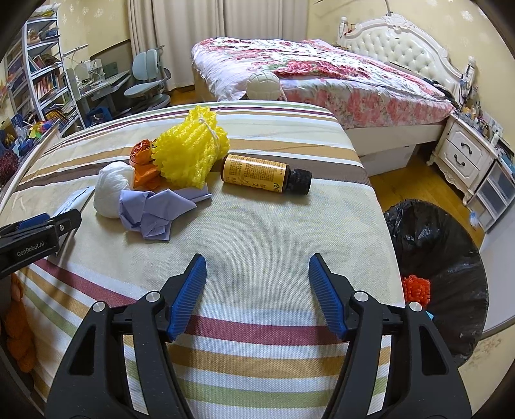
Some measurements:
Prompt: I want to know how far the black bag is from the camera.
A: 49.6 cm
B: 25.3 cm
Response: B

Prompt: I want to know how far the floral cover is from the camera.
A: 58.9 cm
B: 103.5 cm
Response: A

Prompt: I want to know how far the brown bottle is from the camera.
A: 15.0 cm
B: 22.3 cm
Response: A

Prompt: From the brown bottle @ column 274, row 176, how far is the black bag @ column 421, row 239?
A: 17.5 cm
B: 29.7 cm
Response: B

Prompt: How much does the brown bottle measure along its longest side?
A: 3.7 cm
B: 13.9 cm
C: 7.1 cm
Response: C

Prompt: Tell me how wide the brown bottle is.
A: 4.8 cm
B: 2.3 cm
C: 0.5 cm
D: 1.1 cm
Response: B

